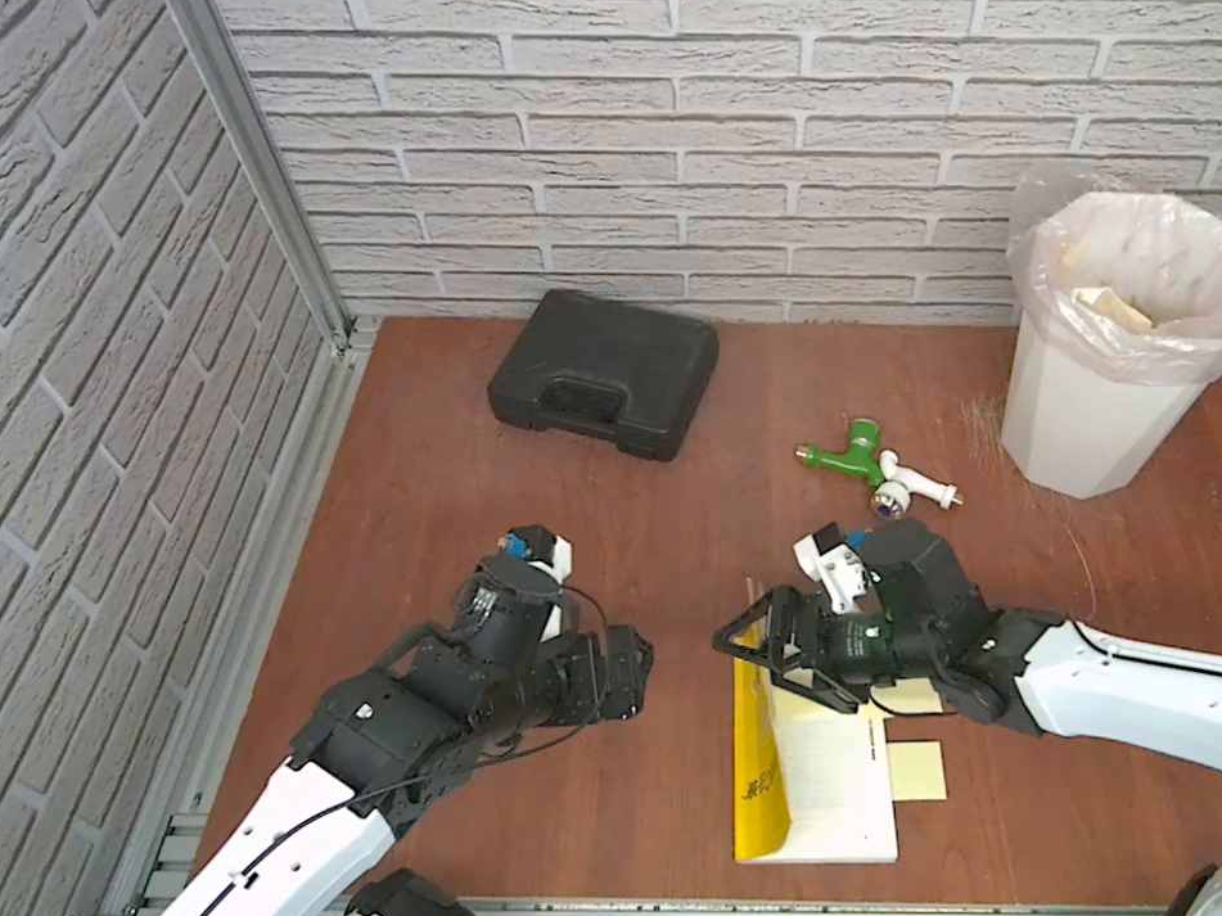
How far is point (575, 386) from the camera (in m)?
1.089
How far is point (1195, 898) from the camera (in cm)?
67.0
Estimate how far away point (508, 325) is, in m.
1.239
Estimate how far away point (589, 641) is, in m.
0.673
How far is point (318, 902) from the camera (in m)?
0.484
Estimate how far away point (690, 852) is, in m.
0.827
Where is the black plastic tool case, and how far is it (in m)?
(617, 371), 1.095 m
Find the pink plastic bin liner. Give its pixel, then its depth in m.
(1202, 319), 0.840 m
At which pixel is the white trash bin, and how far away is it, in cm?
(1123, 317), 83.2 cm
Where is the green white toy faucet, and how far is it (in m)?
(894, 483), 1.042 m
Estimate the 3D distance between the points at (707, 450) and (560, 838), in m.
0.450
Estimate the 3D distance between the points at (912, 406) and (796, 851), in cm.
54.7
